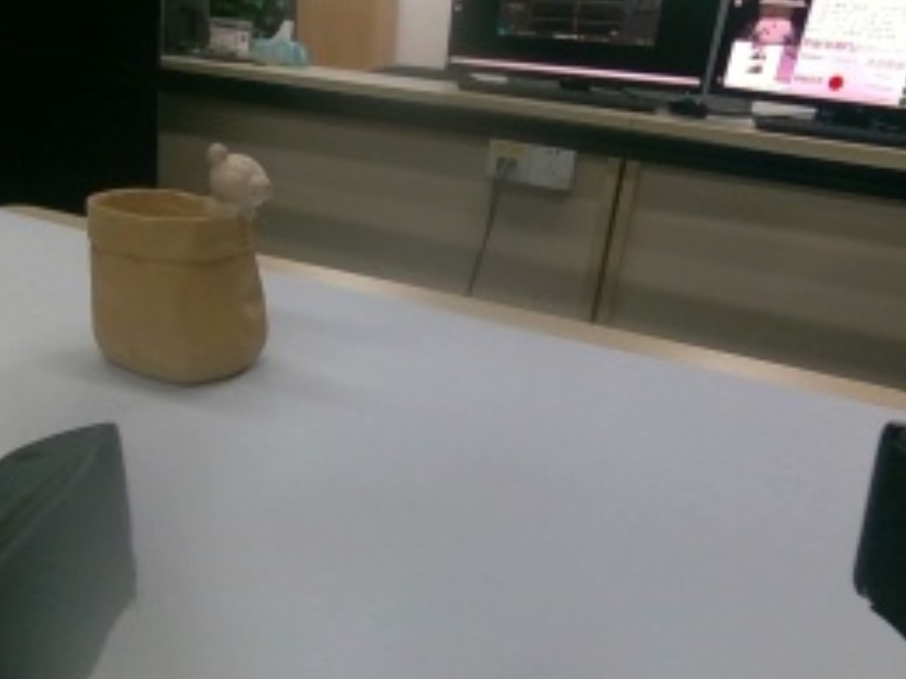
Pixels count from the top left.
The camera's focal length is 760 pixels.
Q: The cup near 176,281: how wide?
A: 7.8 cm
